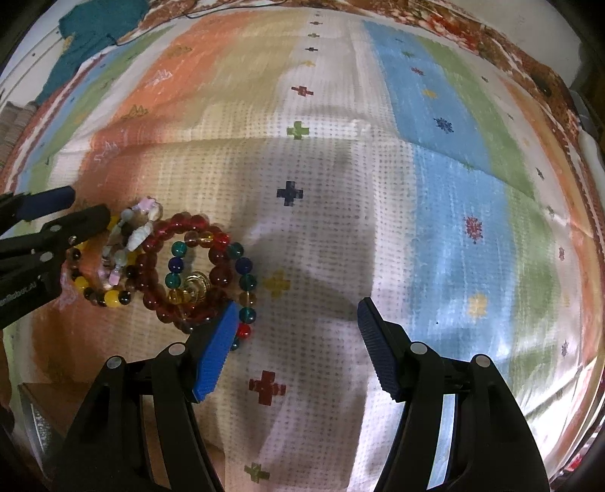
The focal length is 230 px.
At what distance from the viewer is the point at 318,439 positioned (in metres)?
0.094

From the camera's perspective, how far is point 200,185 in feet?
0.474

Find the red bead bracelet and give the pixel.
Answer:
(159, 265)

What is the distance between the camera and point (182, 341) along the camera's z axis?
116mm

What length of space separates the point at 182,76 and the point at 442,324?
0.347m

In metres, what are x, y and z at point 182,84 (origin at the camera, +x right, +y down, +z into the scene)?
(-0.132, -0.180, 0.185)

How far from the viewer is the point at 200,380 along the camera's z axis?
6.3cm

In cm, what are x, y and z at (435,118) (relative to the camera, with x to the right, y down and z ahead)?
(13.3, -12.9, 17.8)

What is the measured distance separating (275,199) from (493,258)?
6.75 inches

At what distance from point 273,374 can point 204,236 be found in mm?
87

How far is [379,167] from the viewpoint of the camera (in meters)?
0.147

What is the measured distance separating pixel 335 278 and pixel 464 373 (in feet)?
0.275

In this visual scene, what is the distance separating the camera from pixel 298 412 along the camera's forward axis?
10.2 centimetres

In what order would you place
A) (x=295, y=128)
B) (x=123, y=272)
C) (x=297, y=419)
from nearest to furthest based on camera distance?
1. (x=297, y=419)
2. (x=123, y=272)
3. (x=295, y=128)

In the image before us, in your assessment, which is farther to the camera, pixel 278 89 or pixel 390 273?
pixel 278 89

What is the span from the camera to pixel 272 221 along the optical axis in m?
0.137

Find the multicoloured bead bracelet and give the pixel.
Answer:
[242, 265]

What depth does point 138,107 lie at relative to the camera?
176 millimetres

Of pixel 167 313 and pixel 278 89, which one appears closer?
pixel 167 313
